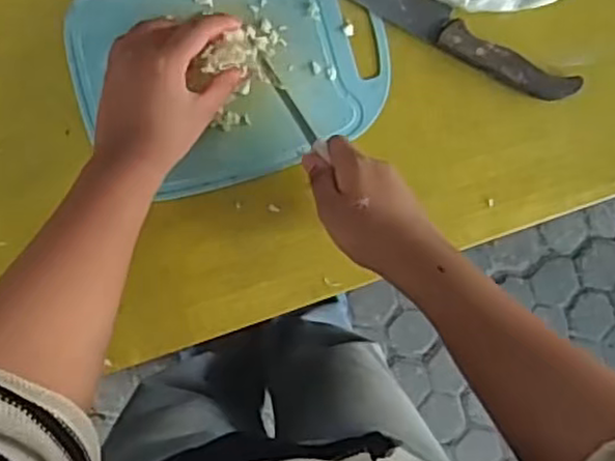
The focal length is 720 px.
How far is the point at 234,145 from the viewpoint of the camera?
1.872ft

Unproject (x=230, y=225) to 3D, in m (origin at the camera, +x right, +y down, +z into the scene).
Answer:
(-0.061, -0.004, 0.575)

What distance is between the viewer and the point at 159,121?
0.493m

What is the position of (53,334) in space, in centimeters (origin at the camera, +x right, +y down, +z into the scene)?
(-14.9, 6.0, 42.1)

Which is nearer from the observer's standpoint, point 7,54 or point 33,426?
point 33,426

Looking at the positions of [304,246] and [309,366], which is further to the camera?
[309,366]

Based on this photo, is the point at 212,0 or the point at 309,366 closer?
the point at 212,0

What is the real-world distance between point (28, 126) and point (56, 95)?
0.107 ft

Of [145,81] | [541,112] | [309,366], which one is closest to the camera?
[145,81]

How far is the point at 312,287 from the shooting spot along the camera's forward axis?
1.932ft

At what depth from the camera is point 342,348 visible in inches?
35.21

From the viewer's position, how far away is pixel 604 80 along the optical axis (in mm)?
615

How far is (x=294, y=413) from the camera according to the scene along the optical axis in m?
0.861

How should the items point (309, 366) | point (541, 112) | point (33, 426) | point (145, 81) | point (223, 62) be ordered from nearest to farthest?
point (33, 426) → point (145, 81) → point (223, 62) → point (541, 112) → point (309, 366)

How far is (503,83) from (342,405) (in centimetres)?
36.6

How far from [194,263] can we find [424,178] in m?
0.202

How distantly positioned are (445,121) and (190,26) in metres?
0.225

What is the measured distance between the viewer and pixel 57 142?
550 mm

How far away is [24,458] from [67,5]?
36.0 centimetres

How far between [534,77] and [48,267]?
40.5 cm

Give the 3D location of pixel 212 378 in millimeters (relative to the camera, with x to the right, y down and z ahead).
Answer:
(-128, 197, 981)

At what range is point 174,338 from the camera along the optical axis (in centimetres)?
57.6

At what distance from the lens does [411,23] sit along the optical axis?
58.7 centimetres
